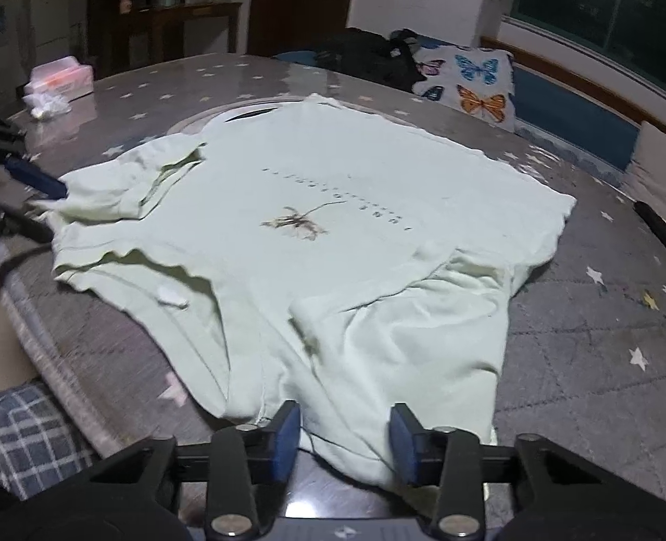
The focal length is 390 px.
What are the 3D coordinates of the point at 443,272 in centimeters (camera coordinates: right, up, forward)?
(7.1, 0.0, 24.3)

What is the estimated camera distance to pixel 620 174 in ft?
4.72

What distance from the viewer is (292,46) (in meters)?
2.56

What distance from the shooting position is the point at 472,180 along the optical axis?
15.37 inches

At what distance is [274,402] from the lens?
0.503ft

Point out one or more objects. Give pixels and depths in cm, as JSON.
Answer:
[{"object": "pink tissue box", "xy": [61, 77], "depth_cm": 49.5}]

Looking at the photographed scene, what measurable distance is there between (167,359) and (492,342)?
16.7 centimetres

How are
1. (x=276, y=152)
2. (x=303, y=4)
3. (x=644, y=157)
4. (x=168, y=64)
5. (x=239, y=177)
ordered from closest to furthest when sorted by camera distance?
1. (x=239, y=177)
2. (x=276, y=152)
3. (x=168, y=64)
4. (x=644, y=157)
5. (x=303, y=4)

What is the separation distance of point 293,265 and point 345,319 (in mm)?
60

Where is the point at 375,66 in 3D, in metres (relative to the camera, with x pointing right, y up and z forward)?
(0.178, 0.920, 1.541)

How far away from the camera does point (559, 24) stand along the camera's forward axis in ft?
6.16

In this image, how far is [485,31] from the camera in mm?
1862

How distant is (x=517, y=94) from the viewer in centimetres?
161.9

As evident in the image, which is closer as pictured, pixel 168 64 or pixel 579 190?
pixel 579 190

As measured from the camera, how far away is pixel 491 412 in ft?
0.47

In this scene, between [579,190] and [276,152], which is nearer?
[276,152]

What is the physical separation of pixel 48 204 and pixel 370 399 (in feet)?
0.96

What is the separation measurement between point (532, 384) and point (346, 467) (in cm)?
12.5
